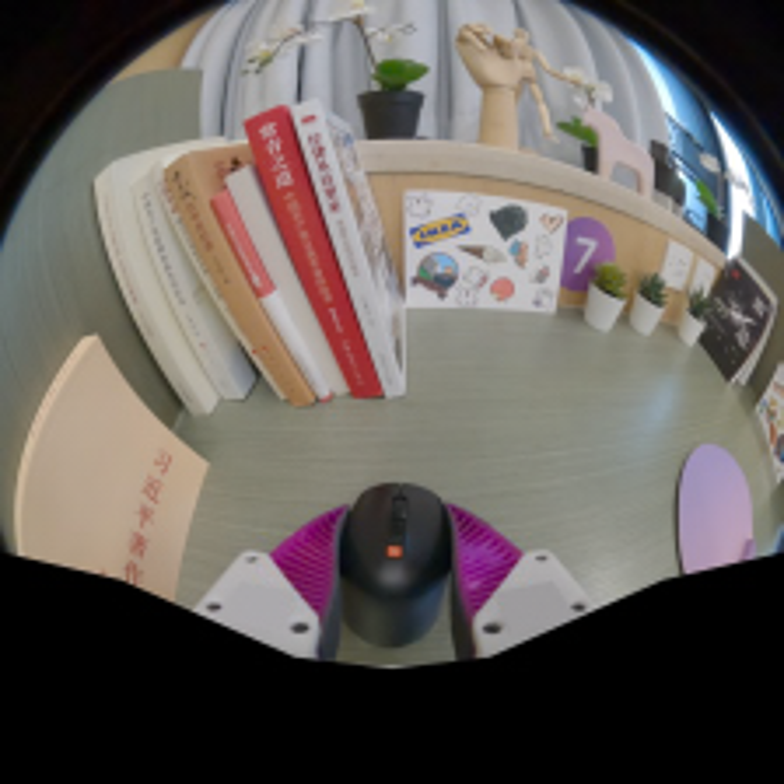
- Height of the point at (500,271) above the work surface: 5.3 cm
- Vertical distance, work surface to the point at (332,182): 18.4 cm
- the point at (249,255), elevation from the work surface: 14.3 cm
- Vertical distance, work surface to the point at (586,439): 0.0 cm
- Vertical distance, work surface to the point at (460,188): 15.4 cm
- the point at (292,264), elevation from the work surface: 13.0 cm
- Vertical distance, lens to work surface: 20.4 cm
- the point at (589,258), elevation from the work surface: 8.4 cm
